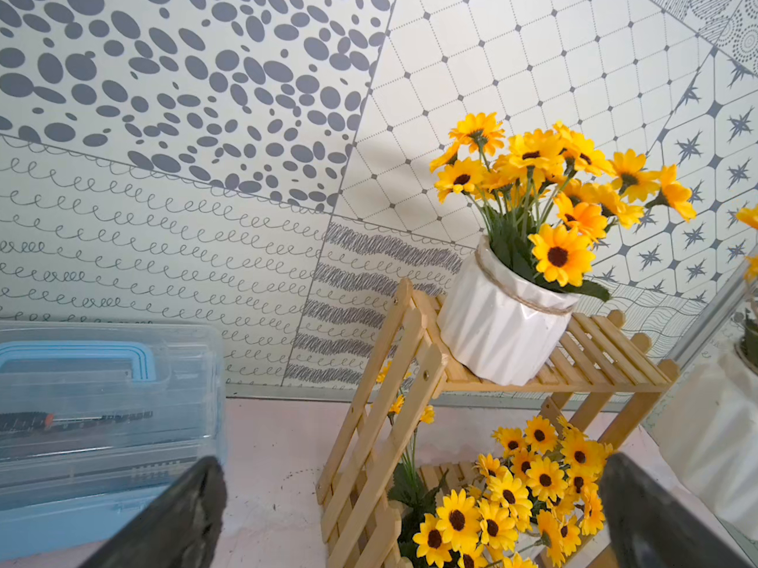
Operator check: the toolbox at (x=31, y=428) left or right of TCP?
Relative to the gripper, the toolbox at (x=31, y=428) is on the left.
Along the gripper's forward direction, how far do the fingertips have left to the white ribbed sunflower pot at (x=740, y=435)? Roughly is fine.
Along the tool axis, the white ribbed sunflower pot at (x=740, y=435) sits beyond the tool tip by 10 cm.
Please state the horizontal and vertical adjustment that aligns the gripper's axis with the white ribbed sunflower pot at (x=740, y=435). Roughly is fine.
The alignment correction needed for the white ribbed sunflower pot at (x=740, y=435) in the gripper's frame is 19 cm right and 10 cm down.
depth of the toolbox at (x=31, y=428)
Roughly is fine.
Judging by eye, the toolbox at (x=31, y=428) is 32 cm from the camera.
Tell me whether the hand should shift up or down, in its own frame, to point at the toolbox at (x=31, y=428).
For pointing at the toolbox at (x=31, y=428), the required vertical shift in the end effector's frame is down.
